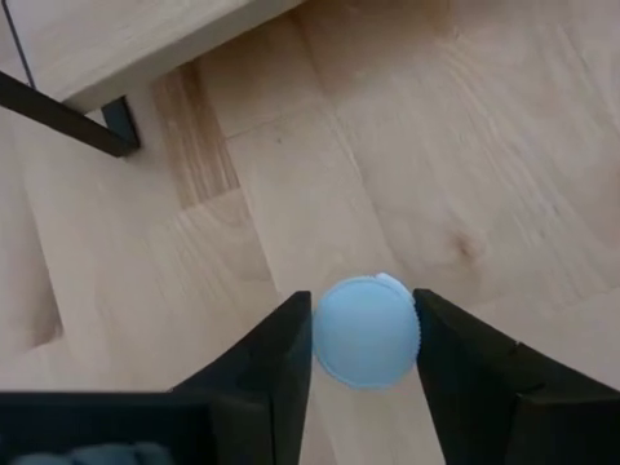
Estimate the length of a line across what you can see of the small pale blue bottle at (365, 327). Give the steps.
Physical size ≈ 2.6 cm
Edges: (363, 275), (369, 387)
Apparent size = √((369 − 363)² + (387 − 275)²) = 112 px
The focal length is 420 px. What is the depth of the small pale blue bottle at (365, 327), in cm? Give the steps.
Depth = focal length × physical size ÷ apparent size = 420 × 2.6 ÷ 112 = 9.8 cm
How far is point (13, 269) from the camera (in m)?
0.184
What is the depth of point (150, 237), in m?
0.176
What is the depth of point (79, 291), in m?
0.178
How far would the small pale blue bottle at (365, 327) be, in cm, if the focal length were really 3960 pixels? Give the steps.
Depth = focal length × physical size ÷ apparent size = 3960 × 2.6 ÷ 112 = 91.9 cm
